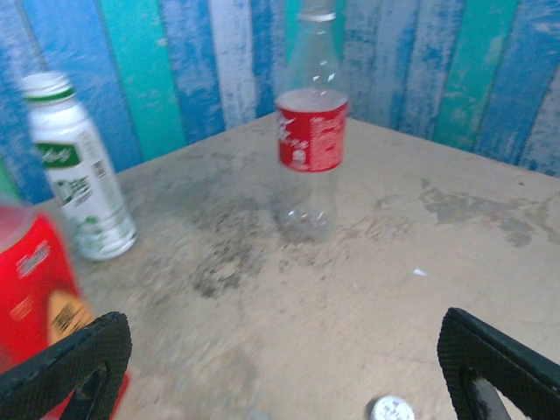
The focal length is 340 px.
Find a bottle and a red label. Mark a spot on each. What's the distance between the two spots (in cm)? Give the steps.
Bottle: at (76, 164), depth ≈ 32.4 cm
Red label: at (310, 136), depth ≈ 32.4 cm
Difference in the image plane ≈ 22.5 cm
Depth difference = 32.4 − 32.4 = 0.0 cm
Distance = √(difference in the image plane² + depth difference²) = √(22.5² + 0.0²) = 22.5 cm
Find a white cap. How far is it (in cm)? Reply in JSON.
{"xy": [47, 87], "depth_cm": 29.6}
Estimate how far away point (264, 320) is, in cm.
32.8
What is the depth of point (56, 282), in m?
0.187
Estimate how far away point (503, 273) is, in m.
0.374
